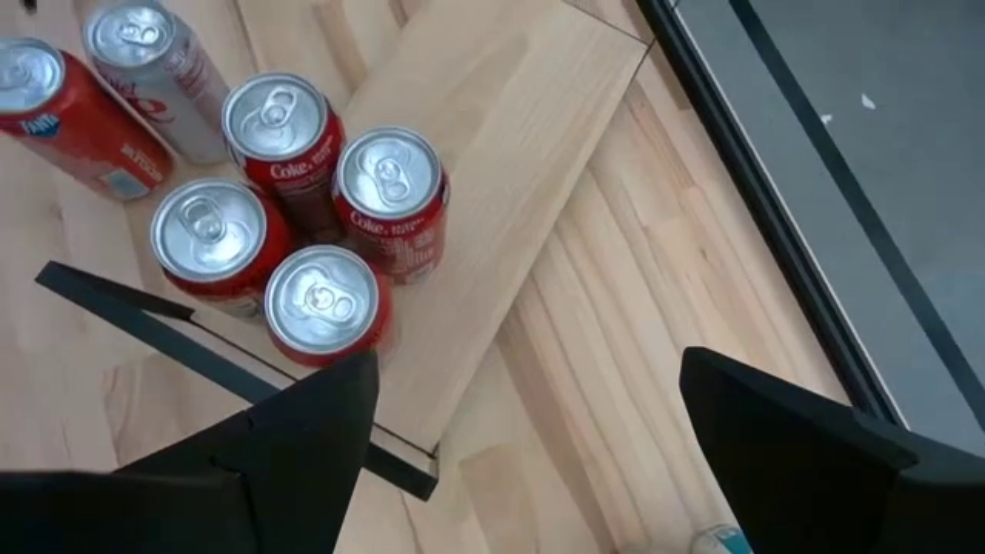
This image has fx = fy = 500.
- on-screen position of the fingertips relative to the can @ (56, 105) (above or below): Below
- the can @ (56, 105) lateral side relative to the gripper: Left
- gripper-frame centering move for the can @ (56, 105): Left by 28.1 cm, up by 4.9 cm
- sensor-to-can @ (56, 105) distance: 30.9 cm
